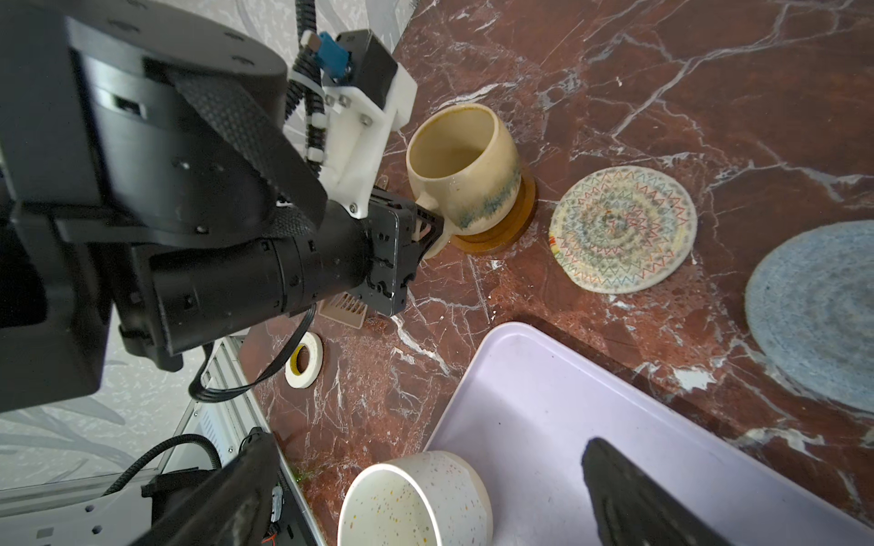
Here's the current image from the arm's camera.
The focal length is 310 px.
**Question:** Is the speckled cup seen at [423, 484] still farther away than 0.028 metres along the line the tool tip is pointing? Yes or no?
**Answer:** Yes

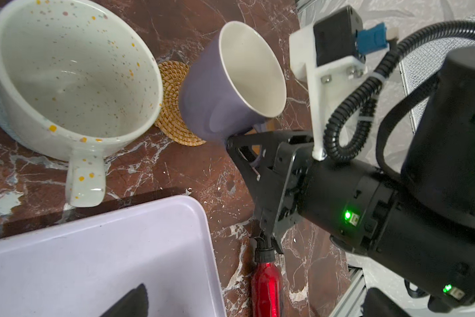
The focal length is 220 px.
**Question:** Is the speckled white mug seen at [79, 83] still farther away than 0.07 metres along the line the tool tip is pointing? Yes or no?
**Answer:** Yes

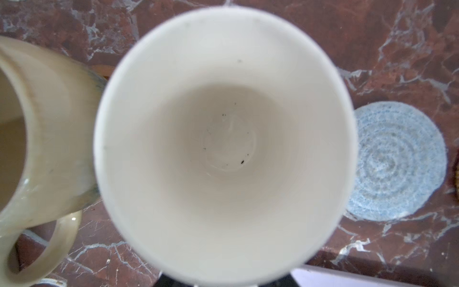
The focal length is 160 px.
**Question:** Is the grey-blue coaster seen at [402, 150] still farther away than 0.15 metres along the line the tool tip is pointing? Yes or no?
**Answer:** No

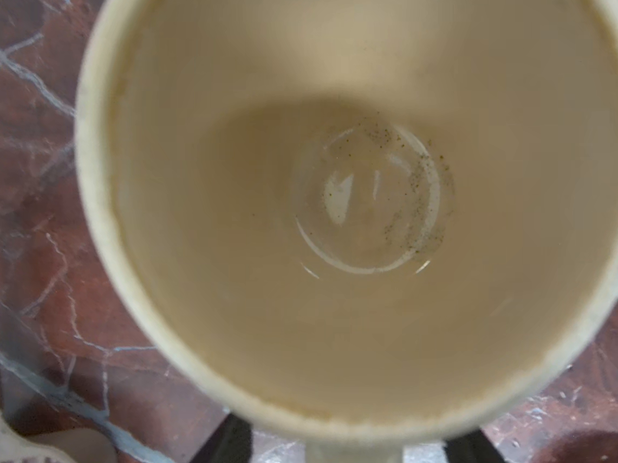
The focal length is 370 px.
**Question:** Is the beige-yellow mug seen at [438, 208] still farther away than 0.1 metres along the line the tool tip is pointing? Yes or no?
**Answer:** No

